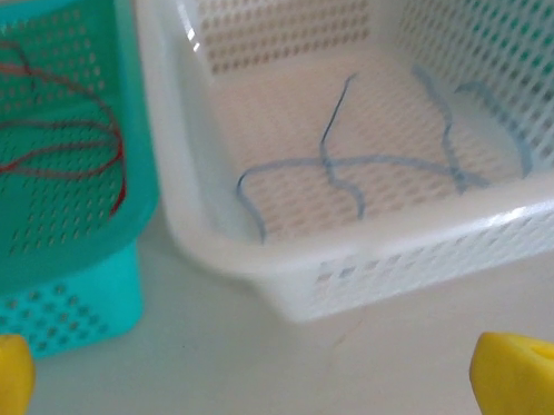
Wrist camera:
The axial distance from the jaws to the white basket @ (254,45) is 14.9 inches.
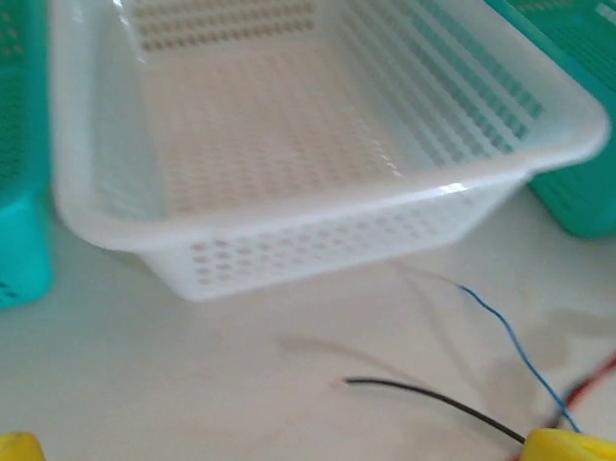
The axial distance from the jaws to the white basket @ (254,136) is 12.6 inches.
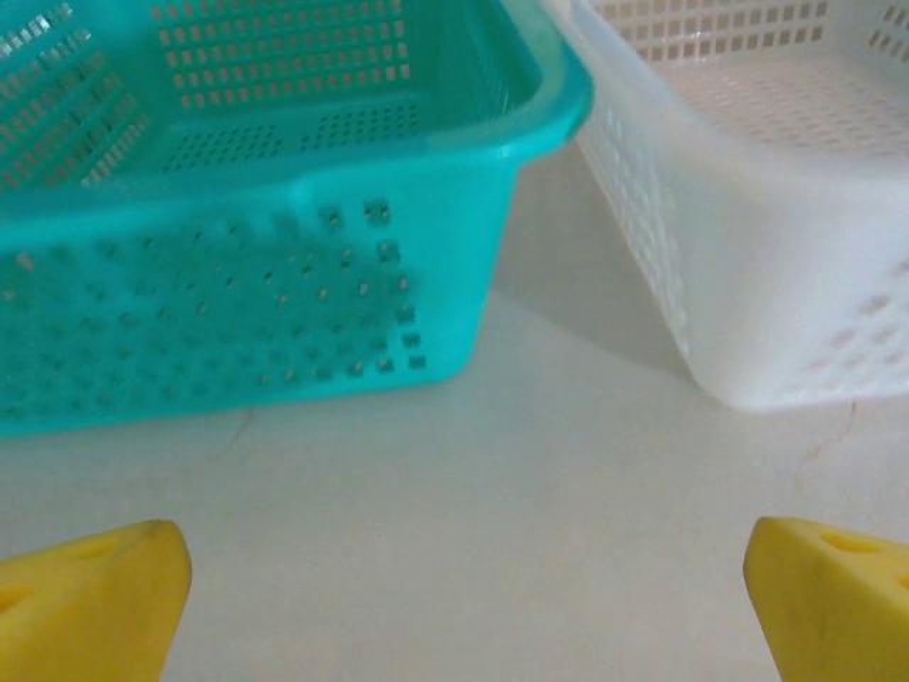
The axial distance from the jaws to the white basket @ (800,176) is 0.7 inches.
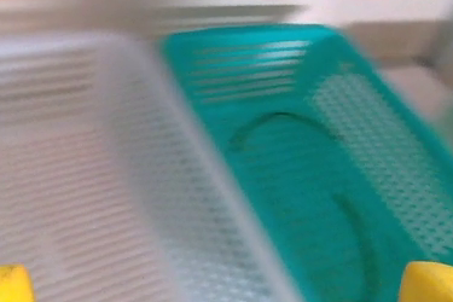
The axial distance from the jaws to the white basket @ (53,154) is 13.7 inches.
